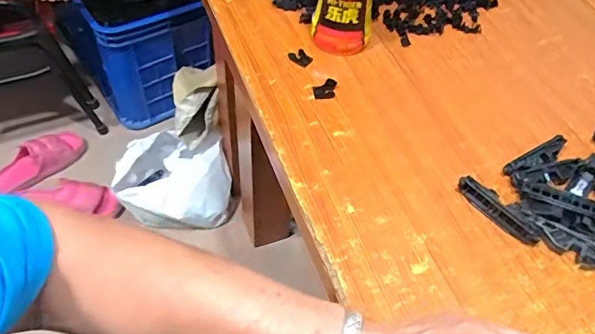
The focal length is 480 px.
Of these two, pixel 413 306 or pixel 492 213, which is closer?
pixel 413 306

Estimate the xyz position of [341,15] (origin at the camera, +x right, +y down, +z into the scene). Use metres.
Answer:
(0.048, -0.165, 0.528)

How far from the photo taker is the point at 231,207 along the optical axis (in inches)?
44.92

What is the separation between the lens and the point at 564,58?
0.593 meters

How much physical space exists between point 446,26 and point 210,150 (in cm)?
59.8

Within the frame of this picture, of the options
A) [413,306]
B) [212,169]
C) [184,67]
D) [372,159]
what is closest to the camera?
[413,306]

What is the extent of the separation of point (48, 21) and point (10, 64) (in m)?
0.360

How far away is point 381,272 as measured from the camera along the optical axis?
39.5 centimetres

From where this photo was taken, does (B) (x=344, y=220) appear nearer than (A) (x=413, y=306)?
No

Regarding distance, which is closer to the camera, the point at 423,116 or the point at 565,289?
the point at 565,289

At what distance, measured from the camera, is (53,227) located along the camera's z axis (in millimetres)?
297

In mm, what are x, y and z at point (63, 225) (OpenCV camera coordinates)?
(-146, 37, 302)

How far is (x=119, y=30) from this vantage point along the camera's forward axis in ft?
3.474

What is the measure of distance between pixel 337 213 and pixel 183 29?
833 millimetres

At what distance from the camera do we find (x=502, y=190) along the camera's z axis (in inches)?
17.92

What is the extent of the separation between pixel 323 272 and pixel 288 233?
0.687 metres

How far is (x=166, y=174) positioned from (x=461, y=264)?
0.764 meters

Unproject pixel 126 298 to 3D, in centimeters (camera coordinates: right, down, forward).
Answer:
(-10.4, 8.0, 29.5)

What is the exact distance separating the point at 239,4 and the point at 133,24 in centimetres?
52.9

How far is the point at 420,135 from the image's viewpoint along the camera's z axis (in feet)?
1.620

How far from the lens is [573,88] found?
0.558m

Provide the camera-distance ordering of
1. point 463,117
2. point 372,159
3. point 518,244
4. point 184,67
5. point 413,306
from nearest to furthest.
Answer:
point 413,306, point 518,244, point 372,159, point 463,117, point 184,67

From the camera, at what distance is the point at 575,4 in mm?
660
